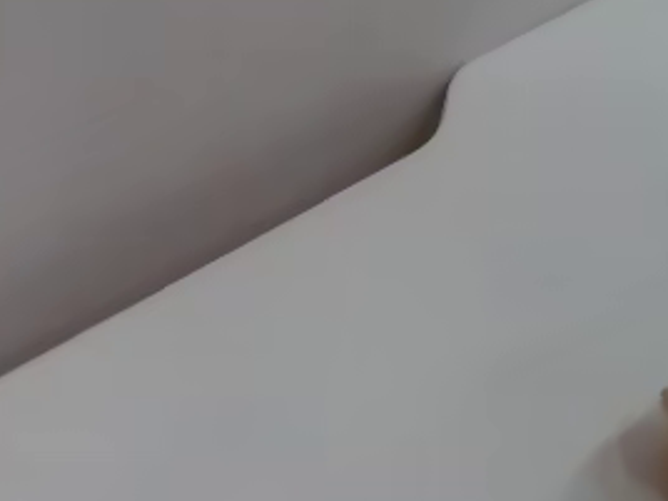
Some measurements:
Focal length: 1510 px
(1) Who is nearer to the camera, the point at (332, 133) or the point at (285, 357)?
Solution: point at (285, 357)
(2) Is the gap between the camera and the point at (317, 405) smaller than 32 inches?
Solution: yes
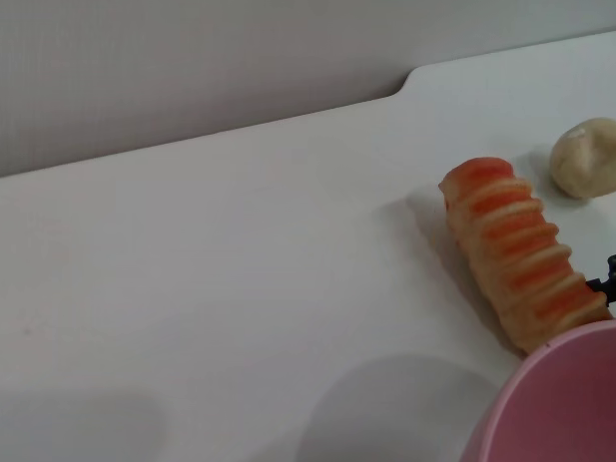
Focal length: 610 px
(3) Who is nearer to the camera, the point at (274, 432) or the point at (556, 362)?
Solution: point at (556, 362)
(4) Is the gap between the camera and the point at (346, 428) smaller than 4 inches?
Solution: no
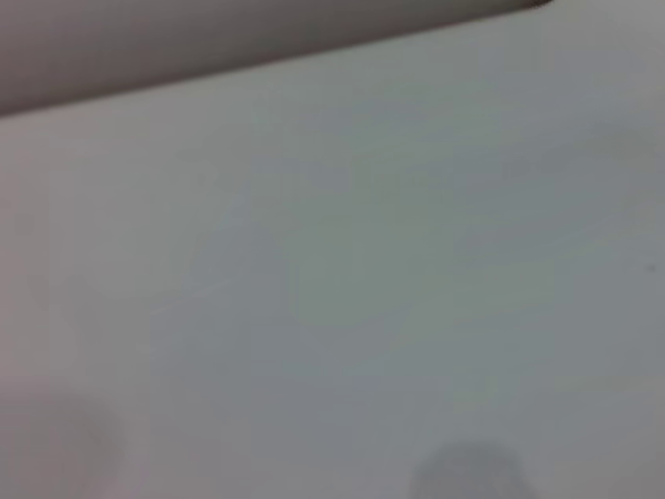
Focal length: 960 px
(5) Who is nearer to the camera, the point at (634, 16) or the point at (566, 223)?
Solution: point at (566, 223)
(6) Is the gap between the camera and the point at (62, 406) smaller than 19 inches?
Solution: yes
